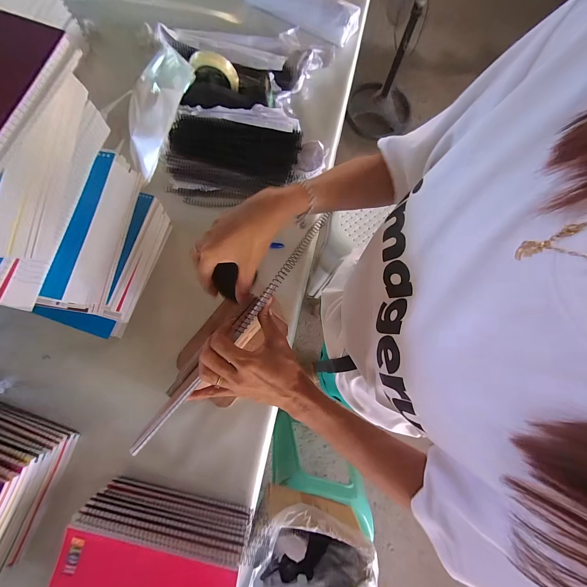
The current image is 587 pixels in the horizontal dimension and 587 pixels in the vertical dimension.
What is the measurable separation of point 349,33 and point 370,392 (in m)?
0.785

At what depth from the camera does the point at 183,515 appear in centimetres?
41.0

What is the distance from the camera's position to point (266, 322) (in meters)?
0.329

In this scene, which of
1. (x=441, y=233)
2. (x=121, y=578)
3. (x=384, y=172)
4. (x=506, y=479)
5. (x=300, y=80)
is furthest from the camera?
(x=300, y=80)

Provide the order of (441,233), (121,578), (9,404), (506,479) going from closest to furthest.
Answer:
(506,479) < (441,233) < (121,578) < (9,404)

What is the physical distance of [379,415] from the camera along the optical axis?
0.416 metres

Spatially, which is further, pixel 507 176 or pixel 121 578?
pixel 121 578

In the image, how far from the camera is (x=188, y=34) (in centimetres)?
58.4

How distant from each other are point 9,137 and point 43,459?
0.452 m

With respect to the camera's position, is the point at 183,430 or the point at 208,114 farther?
the point at 208,114

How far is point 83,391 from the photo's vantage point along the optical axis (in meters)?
0.491

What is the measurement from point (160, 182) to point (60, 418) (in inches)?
19.53

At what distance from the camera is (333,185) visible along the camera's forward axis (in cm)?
30.5

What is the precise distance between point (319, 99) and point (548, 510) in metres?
0.755

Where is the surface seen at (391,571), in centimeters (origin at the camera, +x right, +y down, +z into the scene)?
(38.3, 108.8, 102.8)

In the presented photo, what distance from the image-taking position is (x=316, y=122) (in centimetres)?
63.5

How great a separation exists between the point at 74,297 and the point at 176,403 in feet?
0.633

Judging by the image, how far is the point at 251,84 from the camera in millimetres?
539

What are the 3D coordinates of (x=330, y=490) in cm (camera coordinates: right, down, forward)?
(9.9, 52.5, 69.8)

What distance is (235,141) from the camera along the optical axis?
56.8 cm

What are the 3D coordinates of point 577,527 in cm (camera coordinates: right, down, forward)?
(14.4, 11.9, 13.3)

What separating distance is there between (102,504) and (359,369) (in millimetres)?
436
